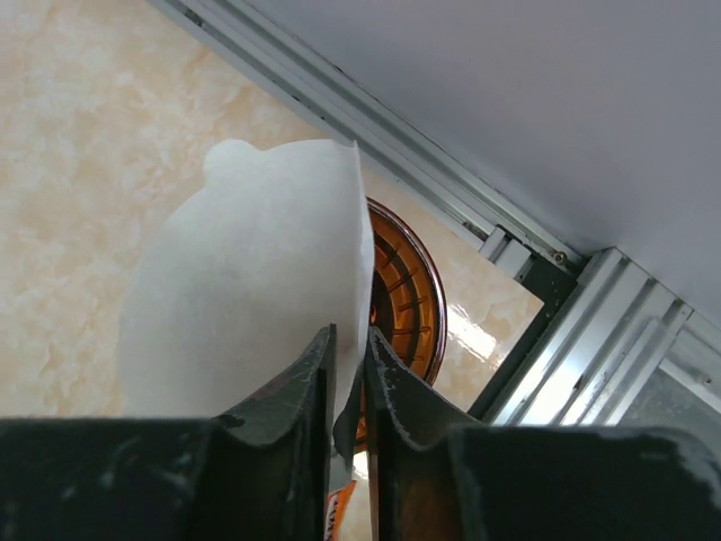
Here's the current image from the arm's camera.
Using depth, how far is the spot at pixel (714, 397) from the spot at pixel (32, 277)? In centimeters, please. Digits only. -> 59.4
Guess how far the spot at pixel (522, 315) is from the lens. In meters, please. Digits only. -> 0.381
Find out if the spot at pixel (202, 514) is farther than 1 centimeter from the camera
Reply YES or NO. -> YES.
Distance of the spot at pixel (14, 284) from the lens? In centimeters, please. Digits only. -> 36.2
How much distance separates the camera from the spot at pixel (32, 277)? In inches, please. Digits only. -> 14.3
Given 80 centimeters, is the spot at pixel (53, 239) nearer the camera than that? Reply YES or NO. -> YES.
